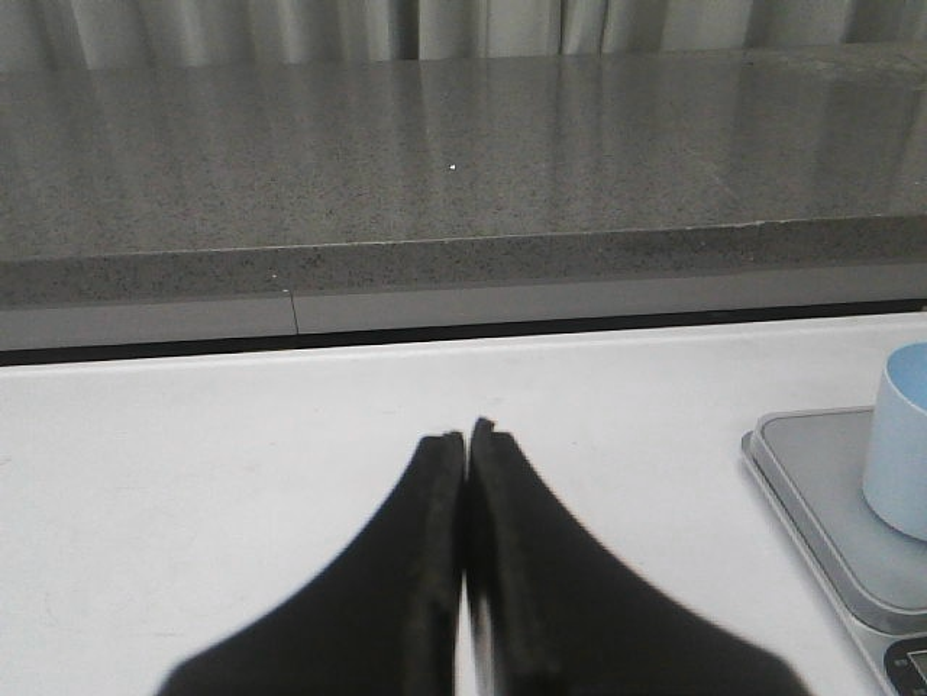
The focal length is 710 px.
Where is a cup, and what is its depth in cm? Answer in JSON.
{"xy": [901, 461], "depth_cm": 35.5}
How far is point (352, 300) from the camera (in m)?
0.58
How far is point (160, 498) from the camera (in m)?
0.46
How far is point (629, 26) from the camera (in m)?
1.12
